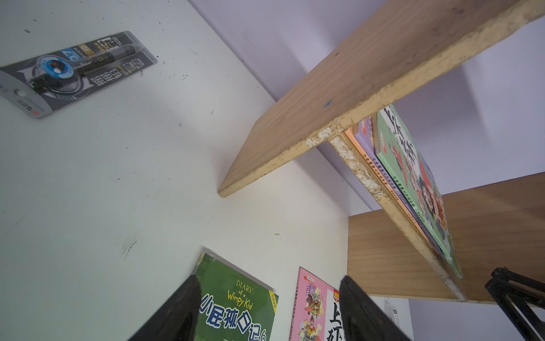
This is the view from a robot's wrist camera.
Question: Gripper yanks the carded pen pack @ (73, 70) sideways, camera view: which way does it go, right or left?
Answer: right

Question: In standard image pixel coordinates, would the check x(the carded pen pack @ (73, 70)) < x(the orange book @ (350, 137)) pass?
Answer: yes

Question: Is the gripper's right side, from the camera's view, the side facing the orange book @ (350, 137)?
Answer: yes

